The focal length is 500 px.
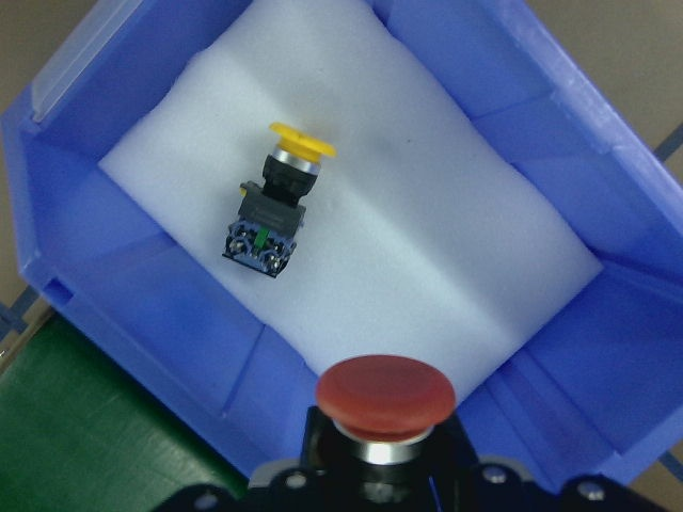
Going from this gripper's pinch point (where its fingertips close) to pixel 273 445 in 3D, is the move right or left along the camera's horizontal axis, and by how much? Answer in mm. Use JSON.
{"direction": "left", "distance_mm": 42}

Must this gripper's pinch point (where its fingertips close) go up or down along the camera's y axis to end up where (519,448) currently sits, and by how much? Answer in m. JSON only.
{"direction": "down", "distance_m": 0.040}

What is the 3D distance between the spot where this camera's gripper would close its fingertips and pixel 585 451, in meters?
0.117

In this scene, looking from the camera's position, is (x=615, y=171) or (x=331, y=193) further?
(x=331, y=193)

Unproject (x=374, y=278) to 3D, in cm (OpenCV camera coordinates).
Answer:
(1.8, 1.4, 30.2)

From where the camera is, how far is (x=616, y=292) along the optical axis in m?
0.280

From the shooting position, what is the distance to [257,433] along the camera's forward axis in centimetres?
20.9

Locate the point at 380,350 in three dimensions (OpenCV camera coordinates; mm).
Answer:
(23, 59, 309)

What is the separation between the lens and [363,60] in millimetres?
280

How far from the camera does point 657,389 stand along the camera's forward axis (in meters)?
0.216

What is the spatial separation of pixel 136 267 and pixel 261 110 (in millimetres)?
113

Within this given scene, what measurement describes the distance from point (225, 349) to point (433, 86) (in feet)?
0.603

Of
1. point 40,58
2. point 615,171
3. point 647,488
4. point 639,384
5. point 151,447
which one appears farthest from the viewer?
point 647,488

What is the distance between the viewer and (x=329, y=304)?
0.998 feet

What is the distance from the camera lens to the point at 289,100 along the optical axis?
284mm

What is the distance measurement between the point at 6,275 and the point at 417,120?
290 mm

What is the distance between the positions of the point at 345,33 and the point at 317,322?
0.554 feet

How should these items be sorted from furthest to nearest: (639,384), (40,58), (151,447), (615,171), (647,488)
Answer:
1. (647,488)
2. (40,58)
3. (151,447)
4. (639,384)
5. (615,171)

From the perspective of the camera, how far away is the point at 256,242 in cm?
26.9

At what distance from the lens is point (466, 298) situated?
303 mm

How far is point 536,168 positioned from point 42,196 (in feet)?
0.788

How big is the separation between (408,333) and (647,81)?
21.4 centimetres

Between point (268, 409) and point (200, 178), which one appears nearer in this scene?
point (268, 409)

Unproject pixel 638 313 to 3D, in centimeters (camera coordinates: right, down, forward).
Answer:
(15.3, 3.0, 25.7)

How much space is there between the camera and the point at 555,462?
22.7cm

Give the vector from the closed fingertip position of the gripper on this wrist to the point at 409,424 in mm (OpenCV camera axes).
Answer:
(5, -14, -31)

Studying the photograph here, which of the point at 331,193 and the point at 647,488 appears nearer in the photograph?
the point at 331,193
